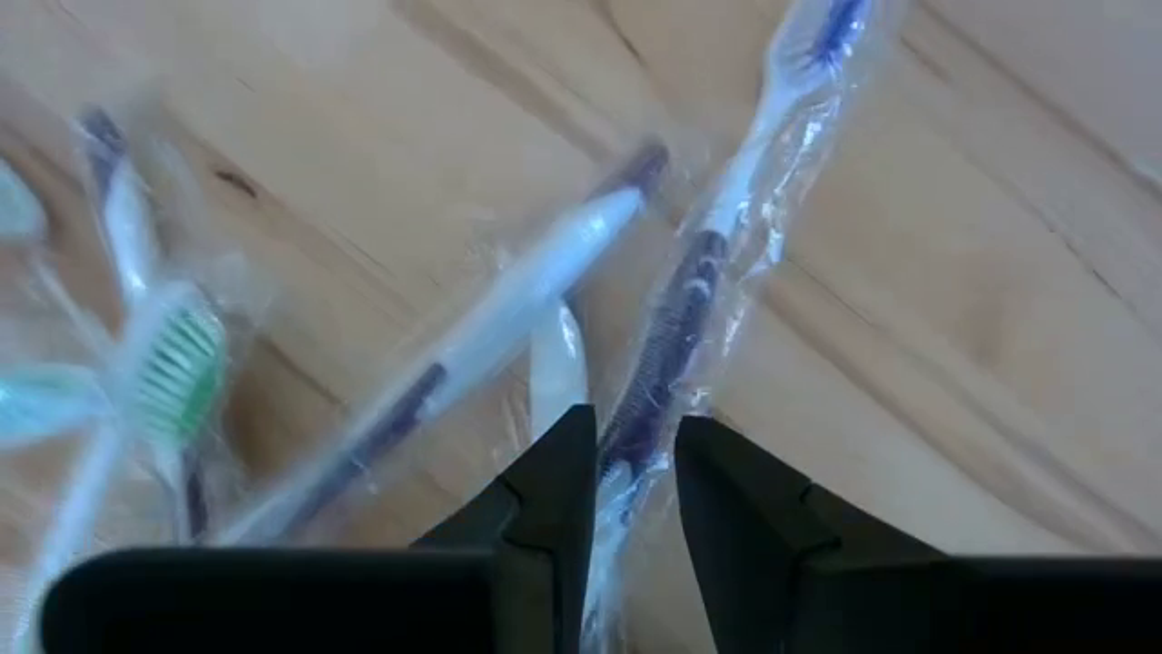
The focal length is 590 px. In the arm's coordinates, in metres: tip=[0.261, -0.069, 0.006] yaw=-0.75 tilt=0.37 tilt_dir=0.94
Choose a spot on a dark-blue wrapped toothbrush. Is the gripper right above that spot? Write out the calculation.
Dark-blue wrapped toothbrush: at (699, 289)
Going straight down, the gripper lands at: (635, 419)
Offset right in the picture ≈ 0.014 m
Offset up in the picture ≈ 0.027 m
Picture right, in the arm's axes = (cos(yaw), sin(yaw)) = (cos(-0.75), sin(-0.75)) = (0.732, -0.682)
Picture up, in the arm's axes = (-sin(yaw), cos(yaw)) = (0.682, 0.732)
Move = offset right * picture right + offset up * picture up = 0.014 * (0.732, -0.682) + 0.027 * (0.682, 0.732) = (0.029, 0.010) m
Goal = tip + move = (0.261, -0.069) + (0.029, 0.010) = (0.290, -0.059) m
Distance to move = sqrt(0.029^2 + 0.010^2) = 0.031 m
Lined up (within 0.02 m)? 0.031 >= 0.02, so no
